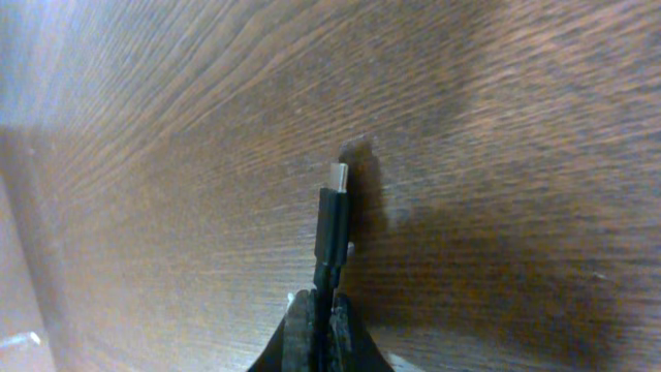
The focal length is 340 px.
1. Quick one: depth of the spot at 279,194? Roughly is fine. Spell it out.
Four inches.
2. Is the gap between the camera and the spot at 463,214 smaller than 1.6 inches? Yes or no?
No.
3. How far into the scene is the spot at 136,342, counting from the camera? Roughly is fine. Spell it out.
Ten inches.
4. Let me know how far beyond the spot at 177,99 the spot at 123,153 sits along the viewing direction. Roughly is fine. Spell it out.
Two inches.
